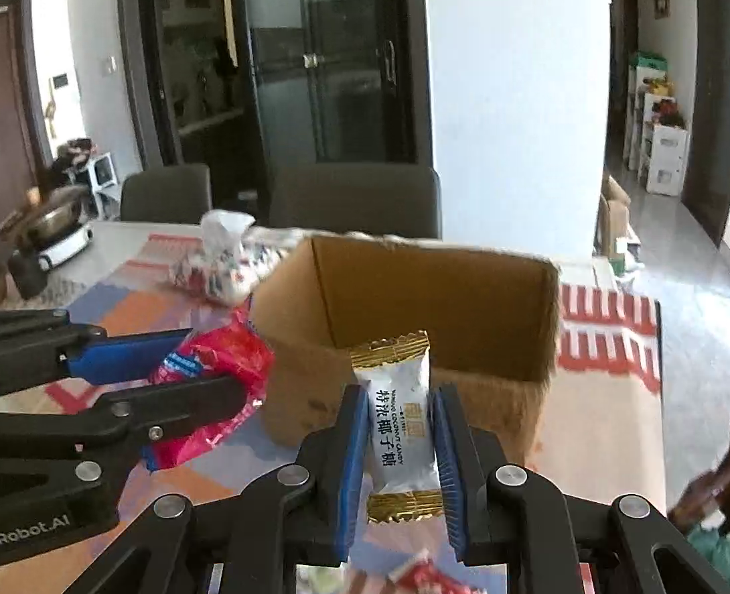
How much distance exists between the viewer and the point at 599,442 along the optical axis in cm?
32.5

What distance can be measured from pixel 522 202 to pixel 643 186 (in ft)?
8.225

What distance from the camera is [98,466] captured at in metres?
0.079

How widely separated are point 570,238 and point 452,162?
0.514 meters

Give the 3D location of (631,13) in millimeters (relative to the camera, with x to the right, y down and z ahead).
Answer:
(2862, -3134, 3017)

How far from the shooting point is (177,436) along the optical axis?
10.8 cm

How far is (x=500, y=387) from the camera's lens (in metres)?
0.216

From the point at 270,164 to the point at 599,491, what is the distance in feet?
5.933

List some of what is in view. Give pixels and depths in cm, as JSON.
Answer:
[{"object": "shared open brown cardboard box", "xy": [414, 287], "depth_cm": 38.3}]

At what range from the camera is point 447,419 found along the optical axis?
0.098 metres

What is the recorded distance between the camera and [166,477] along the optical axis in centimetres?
34.9

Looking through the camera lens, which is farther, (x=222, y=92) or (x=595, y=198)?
(x=222, y=92)

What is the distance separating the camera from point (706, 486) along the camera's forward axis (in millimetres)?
286

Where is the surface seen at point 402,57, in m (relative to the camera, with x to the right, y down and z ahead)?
(0.121, -0.859, 1.303)

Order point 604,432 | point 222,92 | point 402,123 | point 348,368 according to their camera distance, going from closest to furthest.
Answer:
point 348,368, point 604,432, point 402,123, point 222,92

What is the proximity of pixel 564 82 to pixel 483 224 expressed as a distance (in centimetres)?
60.0

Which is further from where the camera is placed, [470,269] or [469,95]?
[469,95]

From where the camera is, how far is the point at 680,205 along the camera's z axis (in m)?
2.547
